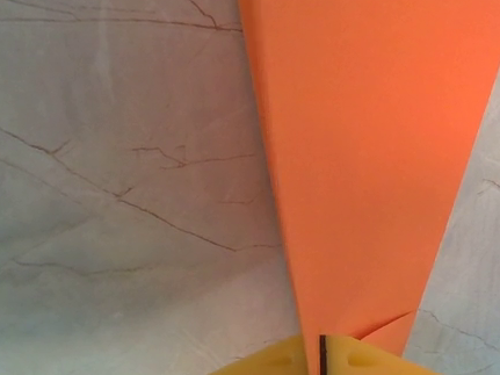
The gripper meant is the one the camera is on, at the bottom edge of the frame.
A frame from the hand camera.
Q: how far the orange paper at x=378, y=12 from gripper fingers
A rough figure will do.
A: about 8 cm
